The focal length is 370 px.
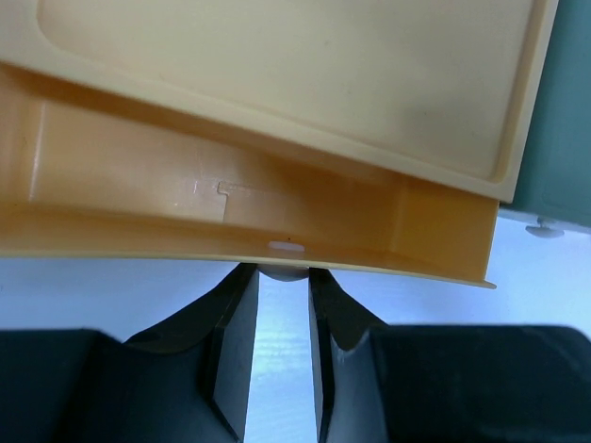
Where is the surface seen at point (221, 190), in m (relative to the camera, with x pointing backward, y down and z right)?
(-0.155, -0.013, -0.031)

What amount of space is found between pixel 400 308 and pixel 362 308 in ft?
0.537

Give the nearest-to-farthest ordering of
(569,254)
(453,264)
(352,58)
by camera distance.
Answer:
(352,58)
(453,264)
(569,254)

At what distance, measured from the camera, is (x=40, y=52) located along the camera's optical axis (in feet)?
0.270

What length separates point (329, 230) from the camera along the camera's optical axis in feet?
0.596

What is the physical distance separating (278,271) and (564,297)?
0.344 meters

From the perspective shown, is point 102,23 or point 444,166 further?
point 444,166

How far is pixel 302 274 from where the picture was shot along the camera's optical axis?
0.128 meters

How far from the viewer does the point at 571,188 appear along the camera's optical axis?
0.601 ft

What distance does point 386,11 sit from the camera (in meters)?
0.121

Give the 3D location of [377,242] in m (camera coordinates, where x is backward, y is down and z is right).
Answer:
(-0.194, 0.011, 0.043)

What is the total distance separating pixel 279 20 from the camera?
107 mm

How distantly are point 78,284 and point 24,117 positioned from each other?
0.068 m

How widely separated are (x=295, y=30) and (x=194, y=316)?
8.5 cm

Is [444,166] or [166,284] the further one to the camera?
[166,284]

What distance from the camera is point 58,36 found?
85mm

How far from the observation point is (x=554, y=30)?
163 millimetres

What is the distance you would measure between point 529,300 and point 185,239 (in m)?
0.313

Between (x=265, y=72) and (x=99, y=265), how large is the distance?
106mm

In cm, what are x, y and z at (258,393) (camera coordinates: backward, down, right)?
(-8.5, 4.0, -0.9)

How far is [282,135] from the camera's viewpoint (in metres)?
0.112

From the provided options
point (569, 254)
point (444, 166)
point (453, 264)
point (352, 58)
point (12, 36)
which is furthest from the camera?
point (569, 254)

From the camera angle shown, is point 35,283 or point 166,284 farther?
point 166,284
